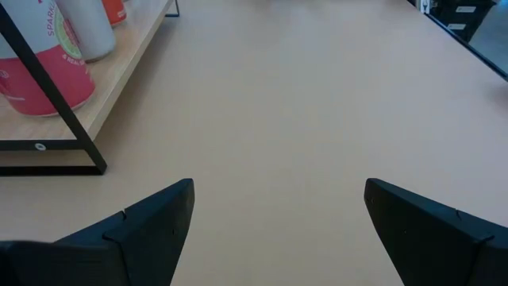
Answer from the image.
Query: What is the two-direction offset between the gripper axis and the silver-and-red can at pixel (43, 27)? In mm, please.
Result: 188 millimeters to the left, 75 millimeters up.
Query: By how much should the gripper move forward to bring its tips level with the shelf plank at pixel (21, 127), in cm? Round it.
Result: ~14 centimeters.
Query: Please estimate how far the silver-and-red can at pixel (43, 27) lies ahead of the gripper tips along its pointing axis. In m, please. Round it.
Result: ~0.14 meters.
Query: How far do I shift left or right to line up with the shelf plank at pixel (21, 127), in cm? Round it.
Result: 24 centimeters to the left.
